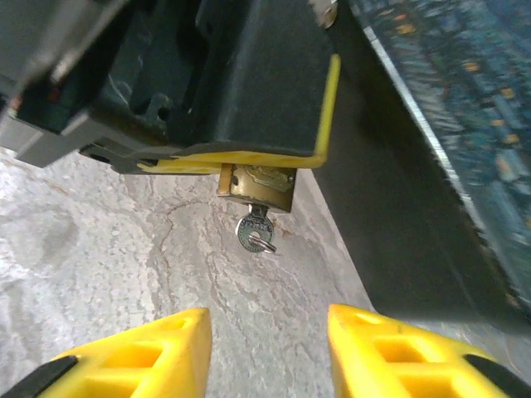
Is the lateral offset of the small brass padlock from the gripper's approach axis at most 1 cm? -> Nope.
Hey, if the robot just pushed the gripper straight forward, would it end up within 2.1 cm of the inserted silvery key? -> Yep.
